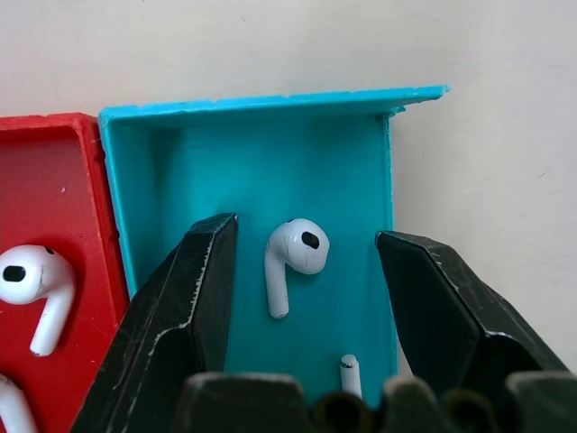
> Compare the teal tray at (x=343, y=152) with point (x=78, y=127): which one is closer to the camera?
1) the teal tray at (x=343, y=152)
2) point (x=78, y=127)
2)
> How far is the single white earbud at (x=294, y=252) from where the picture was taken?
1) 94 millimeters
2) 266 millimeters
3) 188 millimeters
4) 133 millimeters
1)
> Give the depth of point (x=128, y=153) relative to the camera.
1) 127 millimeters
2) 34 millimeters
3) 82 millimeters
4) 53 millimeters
3)
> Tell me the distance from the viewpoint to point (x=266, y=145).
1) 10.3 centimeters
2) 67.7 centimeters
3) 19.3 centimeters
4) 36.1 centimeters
1)
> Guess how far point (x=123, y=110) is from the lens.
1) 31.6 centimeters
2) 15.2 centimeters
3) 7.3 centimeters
3)
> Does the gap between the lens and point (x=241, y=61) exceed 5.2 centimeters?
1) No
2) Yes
2)
